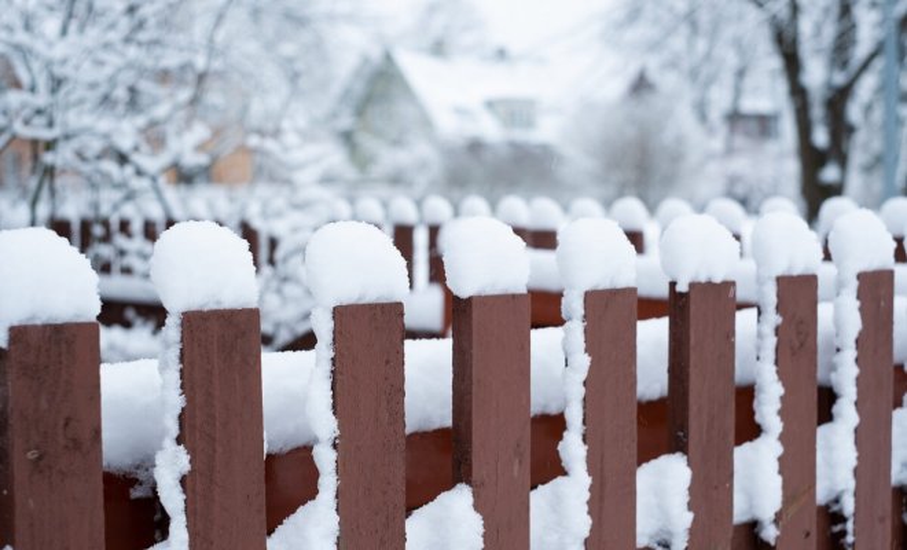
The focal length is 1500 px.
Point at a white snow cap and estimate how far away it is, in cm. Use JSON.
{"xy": [204, 268], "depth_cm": 165.2}
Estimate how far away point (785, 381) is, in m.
2.161
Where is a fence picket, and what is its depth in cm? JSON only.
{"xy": [797, 407], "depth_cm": 218.1}
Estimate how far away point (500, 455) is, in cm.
187.0
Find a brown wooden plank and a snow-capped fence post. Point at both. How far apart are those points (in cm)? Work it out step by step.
Brown wooden plank: at (873, 410), depth: about 229.1 cm
Snow-capped fence post: at (865, 370), depth: about 226.7 cm
Offset in the image plane: about 6.5 cm
Depth offset = 229.1 - 226.7 = 2.4 cm
Distance = sqrt(offset in the image plane^2 + depth offset^2) = sqrt(6.5^2 + 2.4^2) = 6.9 cm
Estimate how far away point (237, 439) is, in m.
1.685
